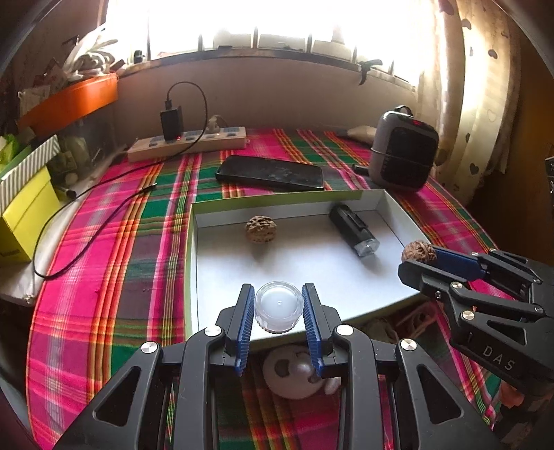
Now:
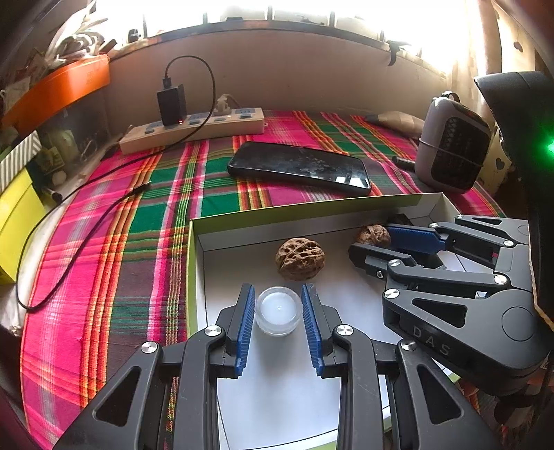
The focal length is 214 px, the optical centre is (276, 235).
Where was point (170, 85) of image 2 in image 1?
[171, 106]
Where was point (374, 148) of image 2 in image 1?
[337, 159]
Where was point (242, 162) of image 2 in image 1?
[226, 170]
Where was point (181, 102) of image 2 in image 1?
[179, 121]
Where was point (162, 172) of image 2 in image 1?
[165, 177]
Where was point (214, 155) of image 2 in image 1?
[205, 166]
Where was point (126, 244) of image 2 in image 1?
[139, 225]
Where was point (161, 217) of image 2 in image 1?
[165, 208]
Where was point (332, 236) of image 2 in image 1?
[287, 219]
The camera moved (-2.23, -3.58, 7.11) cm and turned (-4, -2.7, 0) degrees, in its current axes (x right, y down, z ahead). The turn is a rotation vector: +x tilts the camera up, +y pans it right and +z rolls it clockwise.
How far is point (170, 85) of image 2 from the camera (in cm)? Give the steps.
In image 1: (171, 106)
Lens distortion: too large to triangulate
Depth by eye: about 25.4 cm
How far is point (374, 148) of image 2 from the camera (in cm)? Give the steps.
In image 1: (337, 159)
Lens distortion: too large to triangulate
Depth by eye: about 30.9 cm
